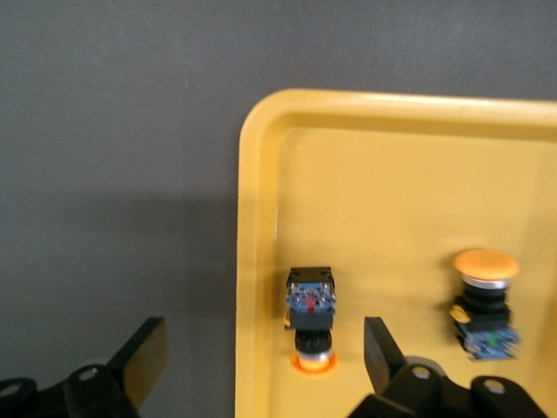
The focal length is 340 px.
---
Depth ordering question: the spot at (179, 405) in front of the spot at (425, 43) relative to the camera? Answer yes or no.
no
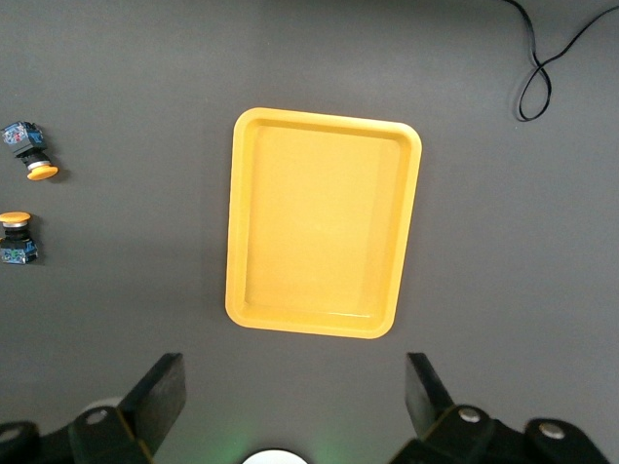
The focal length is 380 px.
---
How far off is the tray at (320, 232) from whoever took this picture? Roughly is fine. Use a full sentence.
The camera depth at the tray at (320, 232) is 58 centimetres.
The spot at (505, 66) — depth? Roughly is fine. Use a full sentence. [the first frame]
In camera coordinates, the spot at (505, 66) has a depth of 23 centimetres.
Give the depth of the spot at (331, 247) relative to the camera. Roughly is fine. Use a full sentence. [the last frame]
The distance from the camera to the spot at (331, 247) comes out to 59 centimetres.
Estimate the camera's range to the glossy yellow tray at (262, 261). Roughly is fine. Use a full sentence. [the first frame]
Judging by eye, the glossy yellow tray at (262, 261) is 25 centimetres from the camera.
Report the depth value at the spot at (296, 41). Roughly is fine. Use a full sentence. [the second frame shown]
The spot at (296, 41) lies at roughly 52 centimetres from the camera.
